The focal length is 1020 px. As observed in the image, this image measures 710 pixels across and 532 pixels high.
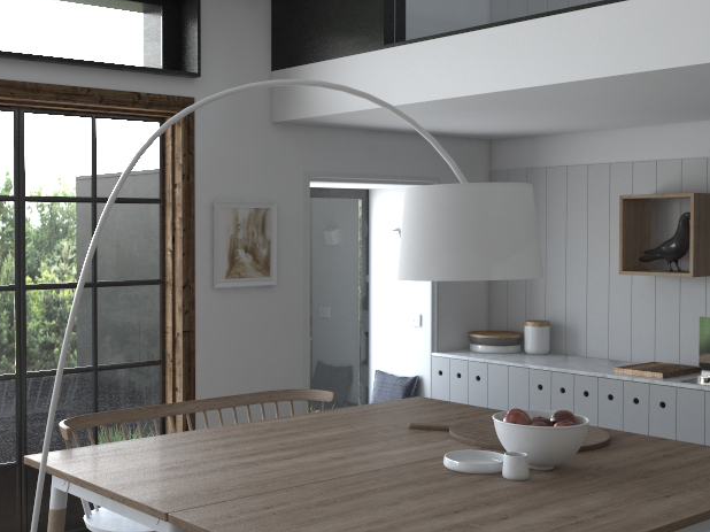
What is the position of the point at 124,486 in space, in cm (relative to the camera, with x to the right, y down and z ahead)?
(-71, 69, 311)

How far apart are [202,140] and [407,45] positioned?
47.7 inches

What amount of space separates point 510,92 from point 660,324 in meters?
2.20

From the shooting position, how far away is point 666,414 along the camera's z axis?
5477 millimetres

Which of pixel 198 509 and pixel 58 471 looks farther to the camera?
pixel 58 471

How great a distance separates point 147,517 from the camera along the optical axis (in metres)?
3.04

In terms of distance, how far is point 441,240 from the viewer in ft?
10.0

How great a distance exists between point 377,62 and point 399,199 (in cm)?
186

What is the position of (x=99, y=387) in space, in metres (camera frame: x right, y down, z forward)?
(-1.31, 0.63, 5.13)

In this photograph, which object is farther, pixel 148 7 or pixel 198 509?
pixel 148 7

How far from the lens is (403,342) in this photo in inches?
269

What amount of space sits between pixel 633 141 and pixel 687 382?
5.11 feet

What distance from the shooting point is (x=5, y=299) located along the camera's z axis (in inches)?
188

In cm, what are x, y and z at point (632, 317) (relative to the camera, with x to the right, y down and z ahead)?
(164, 31, 625)

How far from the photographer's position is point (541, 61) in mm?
4365

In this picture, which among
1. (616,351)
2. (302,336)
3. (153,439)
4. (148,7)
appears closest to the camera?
(153,439)

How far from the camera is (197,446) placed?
3.71 m

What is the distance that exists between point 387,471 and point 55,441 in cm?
227

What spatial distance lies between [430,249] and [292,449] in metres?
1.04

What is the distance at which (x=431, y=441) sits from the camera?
3866 mm

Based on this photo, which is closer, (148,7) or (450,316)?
(148,7)

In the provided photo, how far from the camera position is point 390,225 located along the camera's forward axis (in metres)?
6.90

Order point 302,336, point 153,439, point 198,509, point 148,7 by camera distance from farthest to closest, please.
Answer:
point 302,336, point 148,7, point 153,439, point 198,509
